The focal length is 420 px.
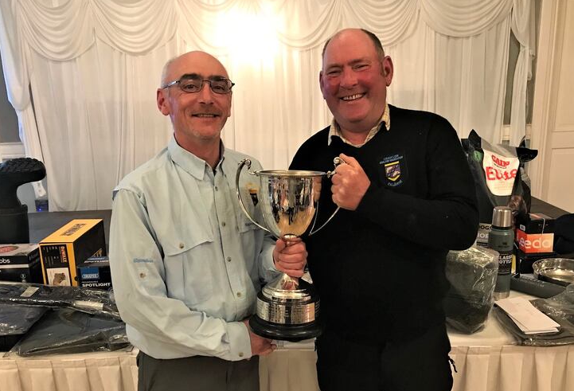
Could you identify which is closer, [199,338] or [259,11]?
[199,338]

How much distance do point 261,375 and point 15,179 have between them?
126 centimetres

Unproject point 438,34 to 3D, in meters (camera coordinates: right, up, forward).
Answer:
(1.58, 1.68, 4.39)

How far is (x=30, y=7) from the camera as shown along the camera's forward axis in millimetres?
4013

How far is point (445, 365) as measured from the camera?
113cm

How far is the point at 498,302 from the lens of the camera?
4.67ft

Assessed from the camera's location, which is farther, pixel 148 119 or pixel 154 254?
pixel 148 119

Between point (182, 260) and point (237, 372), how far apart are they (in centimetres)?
35

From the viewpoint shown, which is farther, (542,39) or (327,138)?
(542,39)

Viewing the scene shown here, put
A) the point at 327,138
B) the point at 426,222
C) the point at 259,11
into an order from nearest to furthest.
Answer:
the point at 426,222 → the point at 327,138 → the point at 259,11

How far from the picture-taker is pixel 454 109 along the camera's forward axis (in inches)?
180

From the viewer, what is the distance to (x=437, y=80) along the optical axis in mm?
4488

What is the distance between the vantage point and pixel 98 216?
12.0 ft

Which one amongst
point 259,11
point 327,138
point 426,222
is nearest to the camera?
point 426,222

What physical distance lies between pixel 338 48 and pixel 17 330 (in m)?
1.26

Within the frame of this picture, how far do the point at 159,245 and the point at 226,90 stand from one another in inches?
16.8

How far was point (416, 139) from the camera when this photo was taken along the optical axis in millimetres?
1105

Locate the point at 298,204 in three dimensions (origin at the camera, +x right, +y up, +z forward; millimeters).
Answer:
(29, -22, 1034)

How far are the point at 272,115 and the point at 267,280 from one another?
3471mm

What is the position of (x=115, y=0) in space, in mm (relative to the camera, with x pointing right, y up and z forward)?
(-1655, 1876, 4071)

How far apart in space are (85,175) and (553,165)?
16.3 feet

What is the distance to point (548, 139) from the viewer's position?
14.7ft

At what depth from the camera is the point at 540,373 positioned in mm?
1314
